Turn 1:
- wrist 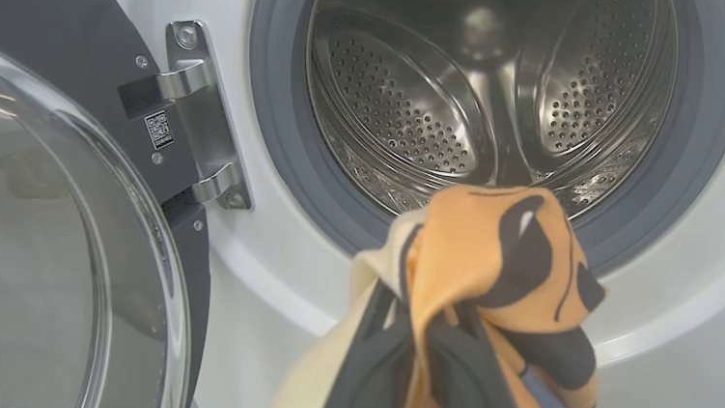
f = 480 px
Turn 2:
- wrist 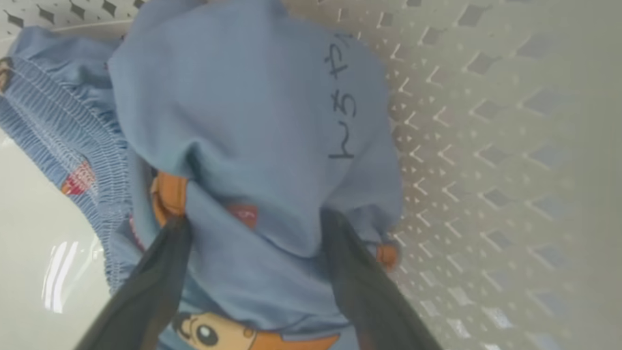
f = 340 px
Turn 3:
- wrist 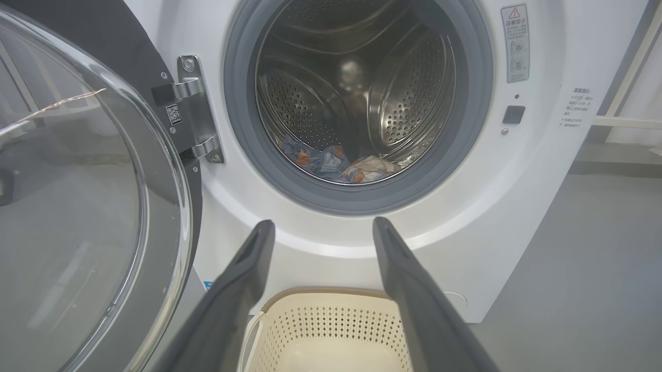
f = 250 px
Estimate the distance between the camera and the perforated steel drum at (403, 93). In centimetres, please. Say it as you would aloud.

sixty-five centimetres

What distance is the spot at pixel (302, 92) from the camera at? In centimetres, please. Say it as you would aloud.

sixty-five centimetres

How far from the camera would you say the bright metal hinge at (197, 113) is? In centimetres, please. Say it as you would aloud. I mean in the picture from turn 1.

thirty-four centimetres

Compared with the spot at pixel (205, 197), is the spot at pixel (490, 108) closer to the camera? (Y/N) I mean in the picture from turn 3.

Y

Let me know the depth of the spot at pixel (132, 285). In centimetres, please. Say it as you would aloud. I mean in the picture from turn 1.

twenty-six centimetres

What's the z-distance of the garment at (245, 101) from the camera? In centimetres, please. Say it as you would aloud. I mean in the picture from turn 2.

eight centimetres

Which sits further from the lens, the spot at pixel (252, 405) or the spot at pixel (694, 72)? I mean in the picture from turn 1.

the spot at pixel (252, 405)

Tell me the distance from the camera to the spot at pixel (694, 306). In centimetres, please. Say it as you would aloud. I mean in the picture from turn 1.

thirty-five centimetres

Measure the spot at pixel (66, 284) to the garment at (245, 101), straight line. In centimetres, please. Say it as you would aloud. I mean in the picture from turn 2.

fifteen centimetres

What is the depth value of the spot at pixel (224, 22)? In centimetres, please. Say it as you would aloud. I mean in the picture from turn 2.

eight centimetres

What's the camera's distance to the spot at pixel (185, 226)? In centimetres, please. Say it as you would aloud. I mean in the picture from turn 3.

twenty-one centimetres

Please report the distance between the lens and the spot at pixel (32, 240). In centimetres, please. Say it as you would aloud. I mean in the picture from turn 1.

twenty-seven centimetres

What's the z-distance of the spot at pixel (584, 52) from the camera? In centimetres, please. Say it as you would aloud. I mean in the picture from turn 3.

twenty-six centimetres

